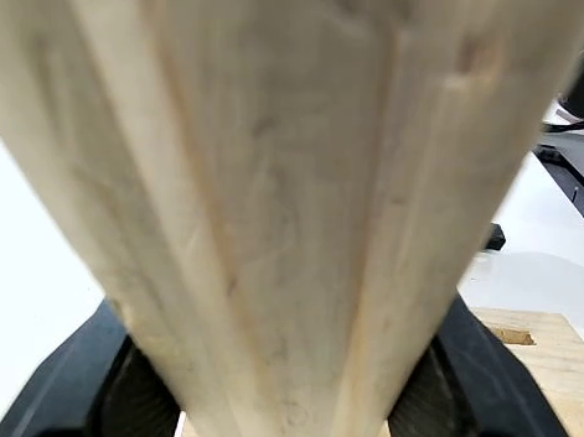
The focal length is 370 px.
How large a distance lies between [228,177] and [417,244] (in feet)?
0.088

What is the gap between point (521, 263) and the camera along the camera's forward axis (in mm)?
370

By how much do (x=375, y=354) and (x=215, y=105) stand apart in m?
0.045

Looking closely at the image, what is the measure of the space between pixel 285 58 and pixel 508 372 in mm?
59

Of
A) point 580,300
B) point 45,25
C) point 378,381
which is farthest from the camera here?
point 580,300

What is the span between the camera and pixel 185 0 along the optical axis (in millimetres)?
38

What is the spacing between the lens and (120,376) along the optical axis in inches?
2.38

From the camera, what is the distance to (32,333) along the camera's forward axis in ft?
0.908

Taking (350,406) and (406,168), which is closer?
(406,168)

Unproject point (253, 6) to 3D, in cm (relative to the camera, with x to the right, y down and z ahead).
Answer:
(-0.4, -2.1, 3.8)

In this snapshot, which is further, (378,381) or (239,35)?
(378,381)

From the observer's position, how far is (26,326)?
0.282 meters

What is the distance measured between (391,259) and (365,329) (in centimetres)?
1.3

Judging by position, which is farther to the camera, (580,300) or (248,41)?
(580,300)

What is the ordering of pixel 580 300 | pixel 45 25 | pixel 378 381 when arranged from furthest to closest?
1. pixel 580 300
2. pixel 378 381
3. pixel 45 25

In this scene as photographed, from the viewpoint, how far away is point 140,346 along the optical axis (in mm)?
63

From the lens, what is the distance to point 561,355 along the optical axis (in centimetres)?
22.2

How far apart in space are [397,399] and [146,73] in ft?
0.228

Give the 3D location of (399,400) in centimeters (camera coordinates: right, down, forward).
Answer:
(2.1, 3.5, 7.3)

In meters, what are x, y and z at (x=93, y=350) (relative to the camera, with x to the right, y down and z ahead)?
(-0.033, 0.022, 0.062)

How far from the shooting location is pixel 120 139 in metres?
0.045

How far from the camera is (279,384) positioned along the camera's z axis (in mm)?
61
